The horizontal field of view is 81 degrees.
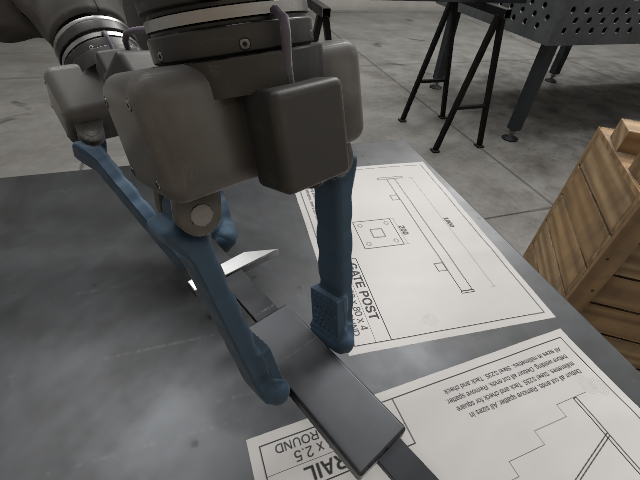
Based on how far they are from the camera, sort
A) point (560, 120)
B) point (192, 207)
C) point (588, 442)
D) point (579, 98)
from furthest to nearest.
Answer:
point (579, 98), point (560, 120), point (588, 442), point (192, 207)

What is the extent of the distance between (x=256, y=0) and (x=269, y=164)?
0.171 ft

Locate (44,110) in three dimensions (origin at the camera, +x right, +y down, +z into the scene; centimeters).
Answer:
(-184.6, -86.8, 250.0)

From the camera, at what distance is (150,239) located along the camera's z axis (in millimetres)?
408

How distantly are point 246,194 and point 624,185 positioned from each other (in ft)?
2.867

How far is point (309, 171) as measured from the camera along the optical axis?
0.136 meters

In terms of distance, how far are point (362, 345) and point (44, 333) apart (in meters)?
0.269

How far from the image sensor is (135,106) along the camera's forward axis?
0.382 feet

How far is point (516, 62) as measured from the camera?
4.082 m

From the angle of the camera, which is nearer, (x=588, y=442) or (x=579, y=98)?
(x=588, y=442)

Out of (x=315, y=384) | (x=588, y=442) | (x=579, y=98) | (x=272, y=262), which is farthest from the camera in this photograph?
(x=579, y=98)

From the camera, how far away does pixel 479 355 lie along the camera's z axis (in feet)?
1.063

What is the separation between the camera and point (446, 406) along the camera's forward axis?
0.945 feet

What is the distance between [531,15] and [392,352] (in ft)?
8.477

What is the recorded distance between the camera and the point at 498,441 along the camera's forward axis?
0.888 feet

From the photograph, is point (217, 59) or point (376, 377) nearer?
point (217, 59)

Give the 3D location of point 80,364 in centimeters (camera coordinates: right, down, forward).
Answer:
(-19.0, 9.9, 29.5)

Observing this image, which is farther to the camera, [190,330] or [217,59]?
[190,330]

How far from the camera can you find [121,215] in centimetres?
43.5

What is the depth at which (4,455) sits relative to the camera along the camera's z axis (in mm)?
245

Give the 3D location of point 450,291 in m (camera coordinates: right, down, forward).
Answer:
(0.132, 0.052, 0.377)

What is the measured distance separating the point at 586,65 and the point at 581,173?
4.193 m

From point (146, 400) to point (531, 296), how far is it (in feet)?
1.194
